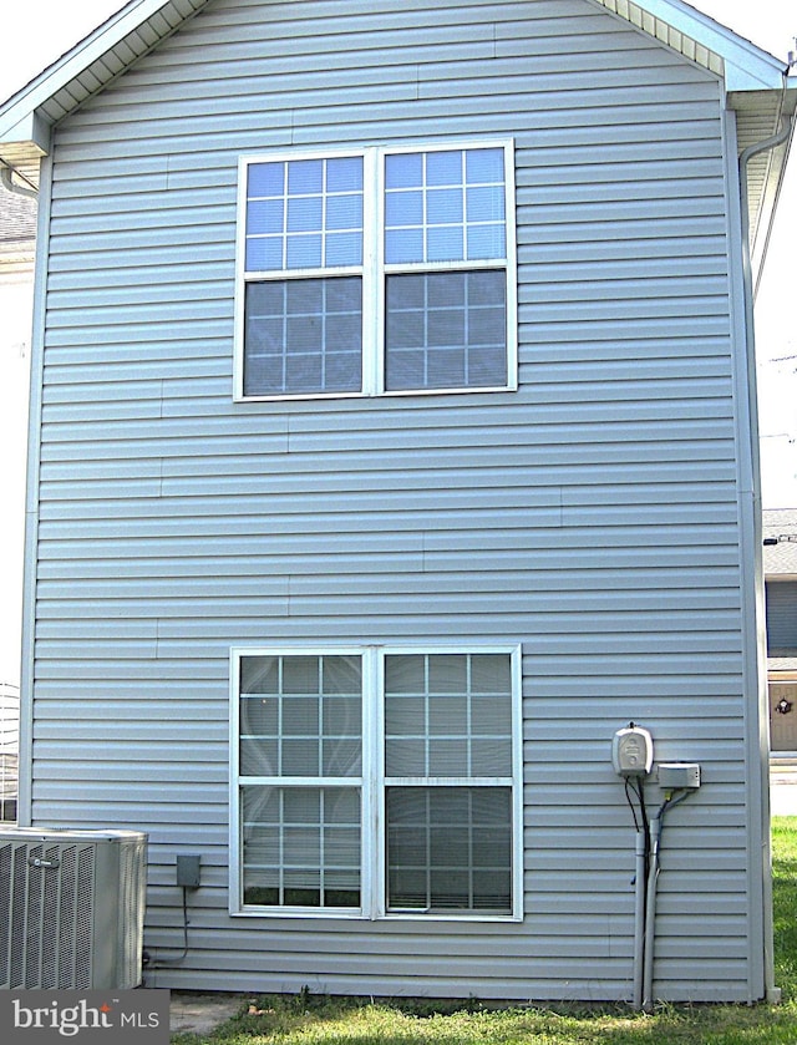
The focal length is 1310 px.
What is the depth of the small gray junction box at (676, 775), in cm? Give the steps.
Endpoints: (656, 777), (700, 777)
Physical size: about 23.0 cm
Apparent size = 700 - 656 = 44 px
Depth = focal length * physical size / apparent size = 1310 * 23.0 / 44 = 684.8 cm
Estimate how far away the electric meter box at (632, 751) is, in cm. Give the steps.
Endpoints: (632, 724), (632, 778)
Physical size: about 27.9 cm
Apparent size = 778 - 724 = 54 px
Depth = focal length * physical size / apparent size = 1310 * 27.9 / 54 = 676.8 cm
